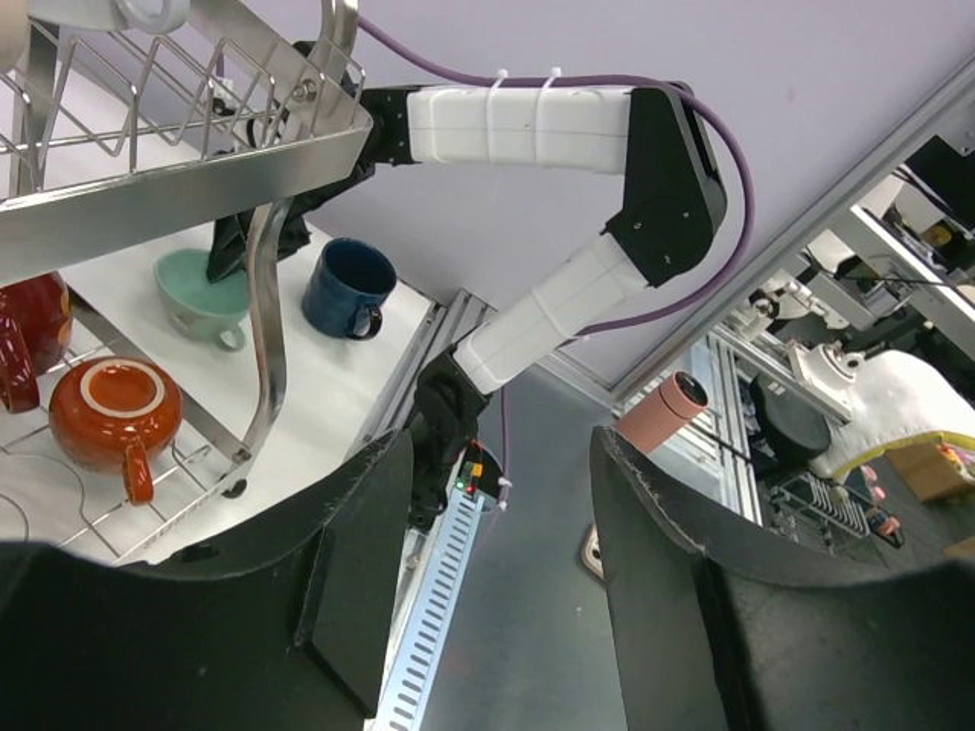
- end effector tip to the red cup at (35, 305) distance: 0.42 meters
